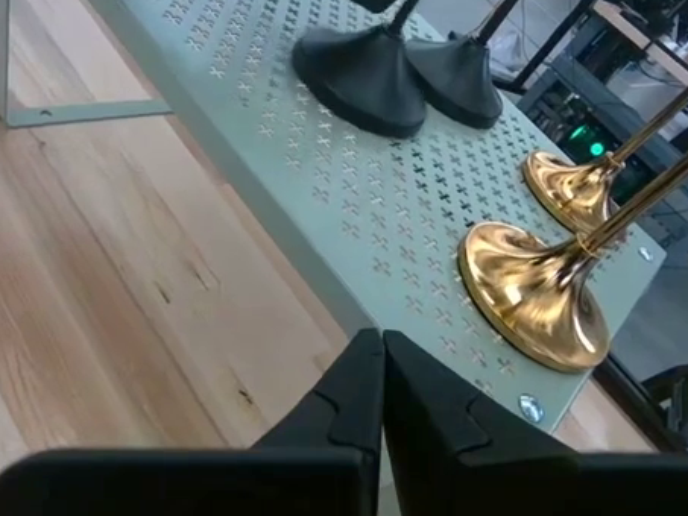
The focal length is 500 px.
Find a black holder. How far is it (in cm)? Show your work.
Location: (353, 67)
Edges: (293, 65), (407, 63)
Size in the image = sqrt((407 - 293)^2 + (65 - 63)^2) = 114 px
Actual size ≈ 4.9 cm
Depth = focal length * actual size / size in the image = 500 * 4.9 / 114 = 21.5 cm
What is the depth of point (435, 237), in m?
0.177
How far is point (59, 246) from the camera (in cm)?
28.1
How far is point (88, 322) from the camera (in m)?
0.261
